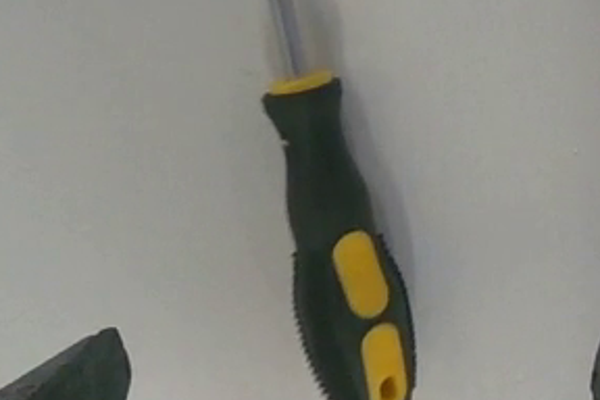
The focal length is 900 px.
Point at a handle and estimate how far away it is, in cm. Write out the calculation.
Pixel: (355, 301)
Opposite edges: (293, 260), (383, 242)
Size in the image = √((383 − 293)² + (260 − 242)²) = 92 px
Real size ≈ 2.0 cm
Depth = focal length × real size / size in the image = 900 × 2.0 / 92 = 19.6 cm
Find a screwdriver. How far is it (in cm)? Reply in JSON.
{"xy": [305, 121], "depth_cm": 18.8}
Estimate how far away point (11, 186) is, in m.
0.206
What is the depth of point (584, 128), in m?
0.196
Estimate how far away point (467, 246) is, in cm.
20.9
